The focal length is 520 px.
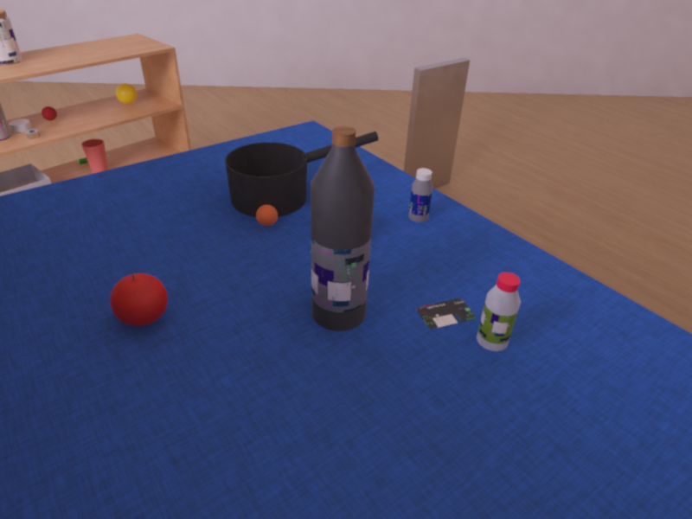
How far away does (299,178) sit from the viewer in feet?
3.48

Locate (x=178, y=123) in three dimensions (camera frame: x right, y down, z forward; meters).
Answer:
(-0.592, -0.482, 1.822)

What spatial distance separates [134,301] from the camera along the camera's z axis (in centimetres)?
75.5

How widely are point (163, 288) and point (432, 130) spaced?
176.5 centimetres

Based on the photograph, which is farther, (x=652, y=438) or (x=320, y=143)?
(x=320, y=143)

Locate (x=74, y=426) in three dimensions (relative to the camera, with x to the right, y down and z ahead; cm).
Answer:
(-34.4, 21.2, 65.3)

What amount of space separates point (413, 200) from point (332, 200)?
16.36 inches

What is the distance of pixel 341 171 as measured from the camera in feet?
2.18

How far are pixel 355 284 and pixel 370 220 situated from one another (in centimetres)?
10.2

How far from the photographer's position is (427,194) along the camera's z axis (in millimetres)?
1038

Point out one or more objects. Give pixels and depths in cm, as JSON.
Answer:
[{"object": "pot", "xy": [271, 163], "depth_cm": 117.5}, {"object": "ball", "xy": [266, 215], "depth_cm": 101.5}, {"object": "bottle", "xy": [420, 195], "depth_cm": 103.9}]

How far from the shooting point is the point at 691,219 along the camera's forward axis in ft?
7.77

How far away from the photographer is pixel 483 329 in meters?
0.77

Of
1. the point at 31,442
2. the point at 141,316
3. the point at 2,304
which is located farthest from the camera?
the point at 2,304

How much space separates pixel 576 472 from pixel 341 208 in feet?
1.43

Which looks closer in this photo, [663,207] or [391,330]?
[391,330]

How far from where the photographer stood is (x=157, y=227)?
102.7cm

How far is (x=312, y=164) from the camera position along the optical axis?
1.28 meters
